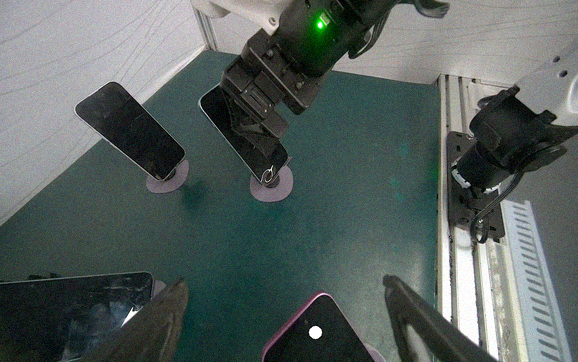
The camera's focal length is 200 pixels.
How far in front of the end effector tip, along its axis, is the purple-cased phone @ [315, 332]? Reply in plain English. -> The remaining forward travel before the fingers are even with the purple-cased phone @ [315, 332] is 2.8 cm.
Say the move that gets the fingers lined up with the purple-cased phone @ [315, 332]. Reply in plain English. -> Lining up the fingers on the purple-cased phone @ [315, 332] means moving them 2.5 cm to the right and 8.7 cm down.
